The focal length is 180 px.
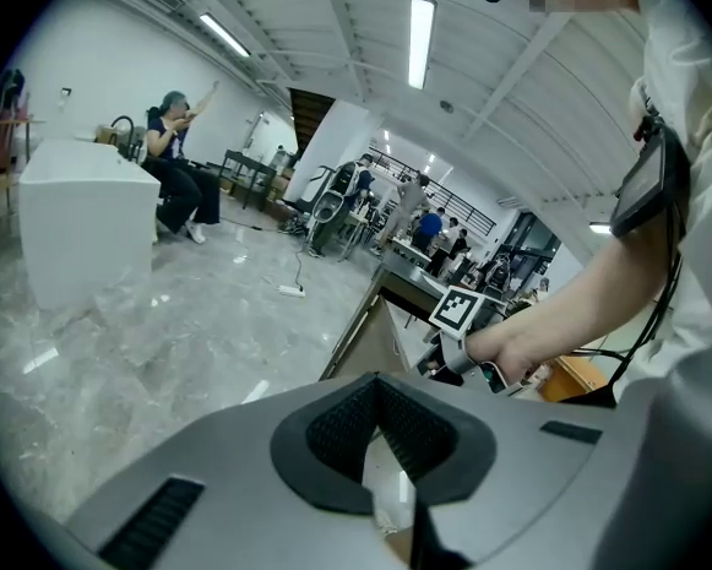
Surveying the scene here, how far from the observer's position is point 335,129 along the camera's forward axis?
286.2 cm

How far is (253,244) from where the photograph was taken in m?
2.002

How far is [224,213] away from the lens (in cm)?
234.1

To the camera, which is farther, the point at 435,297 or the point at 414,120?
the point at 414,120

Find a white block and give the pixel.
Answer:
(82, 216)

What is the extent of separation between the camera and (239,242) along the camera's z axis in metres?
1.884

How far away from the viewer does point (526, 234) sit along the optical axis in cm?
468.8

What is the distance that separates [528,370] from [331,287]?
1.956 m

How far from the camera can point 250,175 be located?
3.159 meters

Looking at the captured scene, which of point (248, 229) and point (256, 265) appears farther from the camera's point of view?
point (248, 229)

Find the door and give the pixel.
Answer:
[363, 337]

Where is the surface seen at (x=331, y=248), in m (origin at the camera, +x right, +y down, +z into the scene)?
(-0.468, -0.695, 3.458)

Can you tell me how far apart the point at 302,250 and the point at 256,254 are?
2.661 feet

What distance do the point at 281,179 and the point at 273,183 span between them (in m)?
0.166

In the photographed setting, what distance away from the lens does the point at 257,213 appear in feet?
10.301

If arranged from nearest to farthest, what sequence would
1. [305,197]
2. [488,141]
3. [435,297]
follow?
[435,297] < [488,141] < [305,197]

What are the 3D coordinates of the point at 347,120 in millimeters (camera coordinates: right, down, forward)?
(-227, -3046, 2757)

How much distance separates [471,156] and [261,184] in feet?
13.269

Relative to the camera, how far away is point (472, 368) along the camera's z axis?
0.179m
